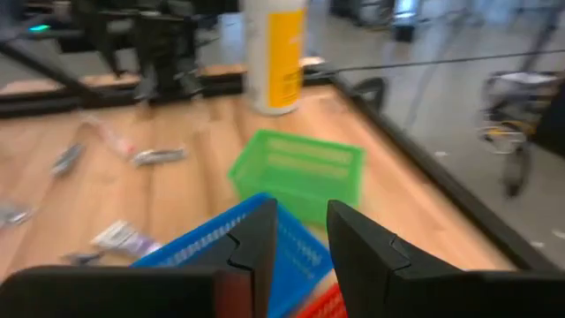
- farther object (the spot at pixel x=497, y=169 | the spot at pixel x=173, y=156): The spot at pixel x=497, y=169
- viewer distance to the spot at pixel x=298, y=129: 52.1 cm
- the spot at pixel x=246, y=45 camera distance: 49.3 cm
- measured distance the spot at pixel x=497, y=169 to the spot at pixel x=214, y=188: 195.1 cm
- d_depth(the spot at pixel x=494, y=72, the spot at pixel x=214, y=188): 249.7 cm
